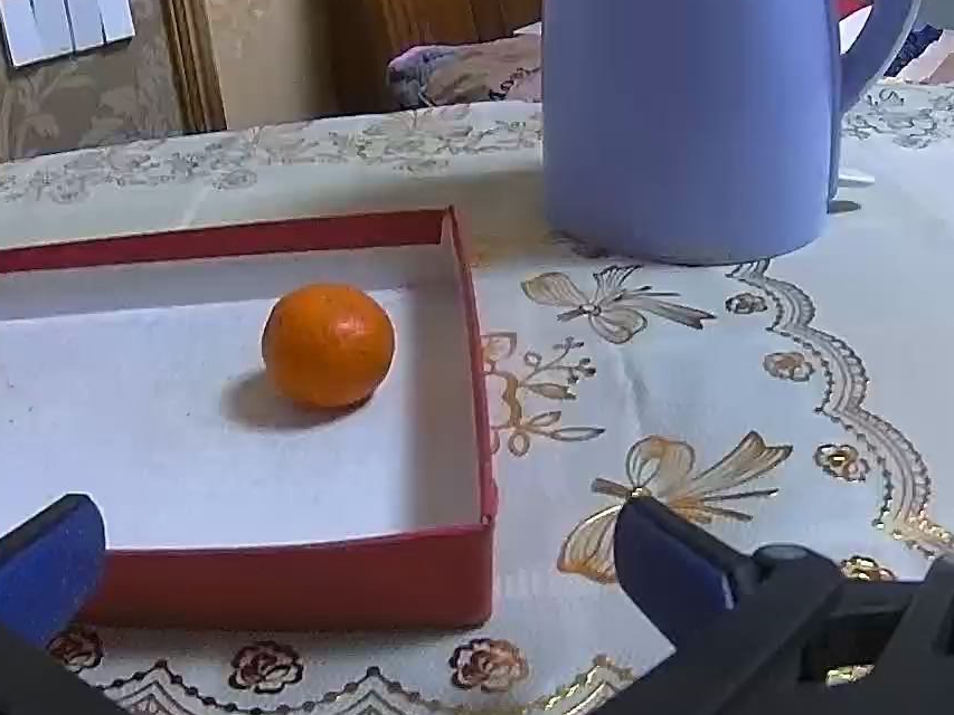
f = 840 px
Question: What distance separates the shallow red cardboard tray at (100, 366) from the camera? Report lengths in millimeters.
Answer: 326

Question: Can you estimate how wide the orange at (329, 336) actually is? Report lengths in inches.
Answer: 1.7

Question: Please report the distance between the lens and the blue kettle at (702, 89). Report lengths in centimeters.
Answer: 32.8

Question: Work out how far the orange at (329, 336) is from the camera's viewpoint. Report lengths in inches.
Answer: 10.5

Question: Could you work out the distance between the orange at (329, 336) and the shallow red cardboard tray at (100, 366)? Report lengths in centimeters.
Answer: 11.3

